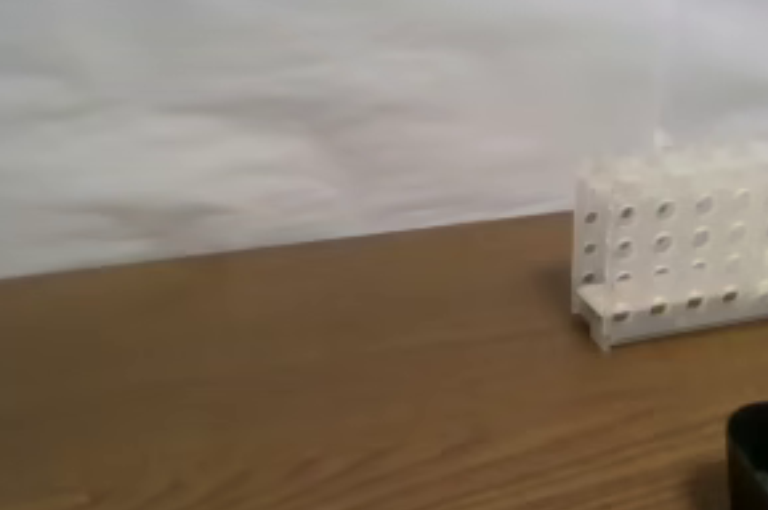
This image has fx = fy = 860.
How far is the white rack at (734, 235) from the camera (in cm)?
49.6
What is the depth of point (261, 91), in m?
0.577
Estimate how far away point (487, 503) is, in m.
0.378
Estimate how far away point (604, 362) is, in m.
0.472
